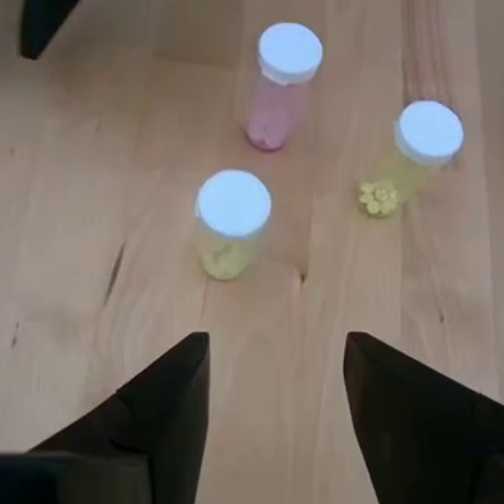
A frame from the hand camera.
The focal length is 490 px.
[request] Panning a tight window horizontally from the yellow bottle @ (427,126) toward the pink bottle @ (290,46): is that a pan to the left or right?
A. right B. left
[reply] B
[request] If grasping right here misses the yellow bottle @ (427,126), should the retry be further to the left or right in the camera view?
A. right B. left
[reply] A
